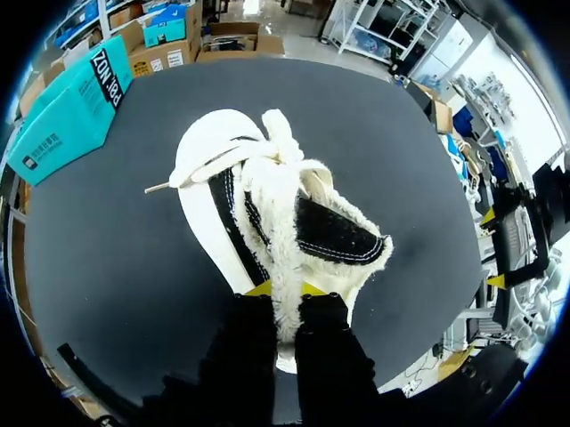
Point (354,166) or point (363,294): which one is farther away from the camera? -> Point (354,166) is farther.
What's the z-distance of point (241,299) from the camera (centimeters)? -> That's 8.8 cm.
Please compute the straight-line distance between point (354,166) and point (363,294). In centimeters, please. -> It's about 18.6 cm.
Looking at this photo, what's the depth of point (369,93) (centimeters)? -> 37.3 cm.
